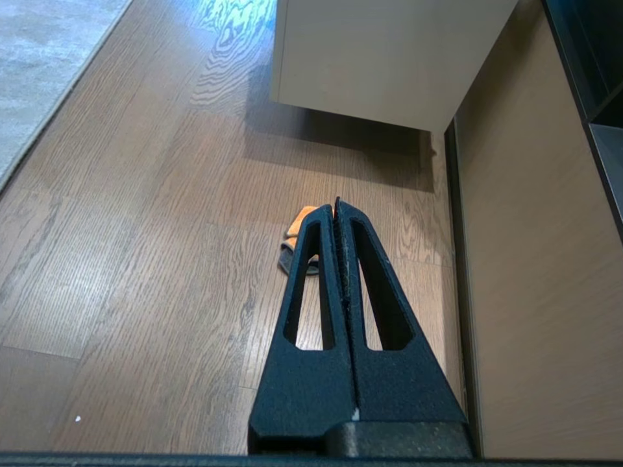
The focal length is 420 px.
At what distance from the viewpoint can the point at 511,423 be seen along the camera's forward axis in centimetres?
56.5

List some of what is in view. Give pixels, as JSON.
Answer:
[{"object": "cloth", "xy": [295, 226]}]

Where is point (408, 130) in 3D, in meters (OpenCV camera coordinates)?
(0.243, -0.263, 1.059)

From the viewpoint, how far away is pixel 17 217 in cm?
76.1

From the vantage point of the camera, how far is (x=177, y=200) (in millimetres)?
833

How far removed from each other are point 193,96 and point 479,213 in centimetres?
70.8

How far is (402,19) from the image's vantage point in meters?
0.703

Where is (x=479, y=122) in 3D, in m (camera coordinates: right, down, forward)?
(0.347, -0.230, 0.865)

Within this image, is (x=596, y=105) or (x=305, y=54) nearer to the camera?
(x=596, y=105)

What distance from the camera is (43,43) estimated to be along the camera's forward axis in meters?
1.013

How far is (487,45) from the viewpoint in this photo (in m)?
0.728

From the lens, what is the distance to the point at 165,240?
0.783 meters

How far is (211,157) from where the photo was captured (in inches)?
35.72

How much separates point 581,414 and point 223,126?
33.24 inches

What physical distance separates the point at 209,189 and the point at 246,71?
39.7 centimetres

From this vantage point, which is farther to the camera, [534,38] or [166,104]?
[166,104]

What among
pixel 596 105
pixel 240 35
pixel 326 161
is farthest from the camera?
pixel 240 35

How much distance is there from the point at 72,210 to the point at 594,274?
2.783 ft
